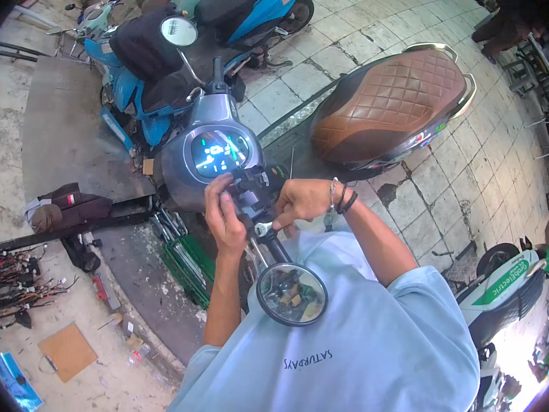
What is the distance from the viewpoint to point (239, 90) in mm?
1357

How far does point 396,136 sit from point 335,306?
94.7 cm

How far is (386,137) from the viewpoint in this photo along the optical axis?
91.6 centimetres

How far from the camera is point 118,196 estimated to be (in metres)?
1.391

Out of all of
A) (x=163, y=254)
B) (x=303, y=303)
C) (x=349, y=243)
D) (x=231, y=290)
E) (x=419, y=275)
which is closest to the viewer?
(x=303, y=303)

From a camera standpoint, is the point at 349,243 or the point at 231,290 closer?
the point at 231,290

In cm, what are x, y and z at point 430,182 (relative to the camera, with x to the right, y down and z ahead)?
(118.0, -17.4, 127.4)

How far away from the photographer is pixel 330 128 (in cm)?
69.7

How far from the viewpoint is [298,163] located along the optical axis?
1172mm

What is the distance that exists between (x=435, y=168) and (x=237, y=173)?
1.597 metres

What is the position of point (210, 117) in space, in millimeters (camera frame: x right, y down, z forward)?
(-185, -256, 551)

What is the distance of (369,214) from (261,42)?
145.0 cm

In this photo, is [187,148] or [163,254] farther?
[163,254]

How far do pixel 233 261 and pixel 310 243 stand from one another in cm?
23.1

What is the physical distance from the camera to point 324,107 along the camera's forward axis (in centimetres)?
74.7

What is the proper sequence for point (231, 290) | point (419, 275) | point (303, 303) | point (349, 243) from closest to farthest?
1. point (303, 303)
2. point (419, 275)
3. point (231, 290)
4. point (349, 243)

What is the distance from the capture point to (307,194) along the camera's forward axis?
367mm

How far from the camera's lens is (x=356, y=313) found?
0.870 feet

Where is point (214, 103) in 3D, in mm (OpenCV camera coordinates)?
(-178, -305, 560)

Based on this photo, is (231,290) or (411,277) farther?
(231,290)

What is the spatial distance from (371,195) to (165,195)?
1.706 meters

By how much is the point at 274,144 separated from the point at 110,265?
130.6 centimetres

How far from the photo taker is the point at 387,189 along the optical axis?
4.566ft
